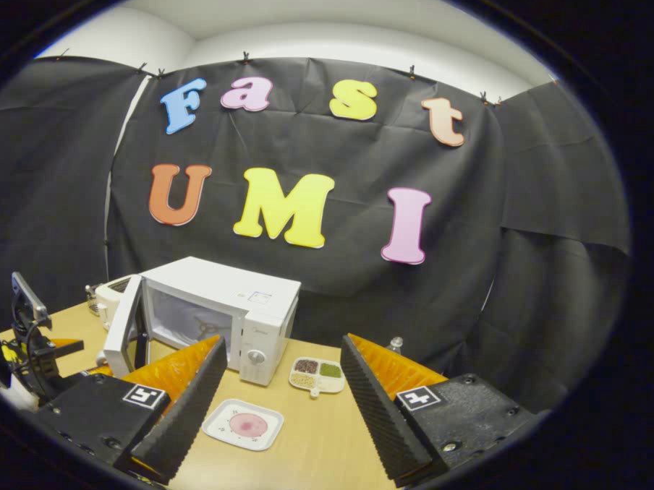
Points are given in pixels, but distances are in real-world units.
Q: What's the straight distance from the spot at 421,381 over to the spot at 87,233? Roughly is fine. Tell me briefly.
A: My estimate is 118 cm.
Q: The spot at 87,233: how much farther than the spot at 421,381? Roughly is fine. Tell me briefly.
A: by 50 cm
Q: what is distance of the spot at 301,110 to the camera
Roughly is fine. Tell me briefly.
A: Depth: 82 cm.
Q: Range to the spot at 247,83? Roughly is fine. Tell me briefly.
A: It's roughly 78 cm from the lens.
